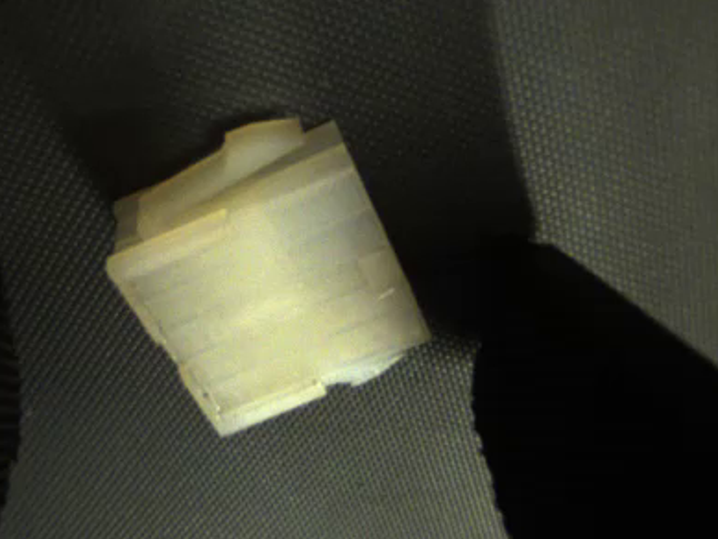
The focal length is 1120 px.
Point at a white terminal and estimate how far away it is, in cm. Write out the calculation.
Location: (253, 263)
Edges: (144, 326), (378, 220)
Apparent size = √((378 − 144)² + (326 − 220)²) = 257 px
Physical size ≈ 2.6 cm
Distance from the camera = focal length × physical size ÷ apparent size = 1120 × 2.6 ÷ 257 = 11.3 cm
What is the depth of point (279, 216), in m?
0.110
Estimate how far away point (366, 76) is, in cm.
11.0
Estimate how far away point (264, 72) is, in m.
0.109
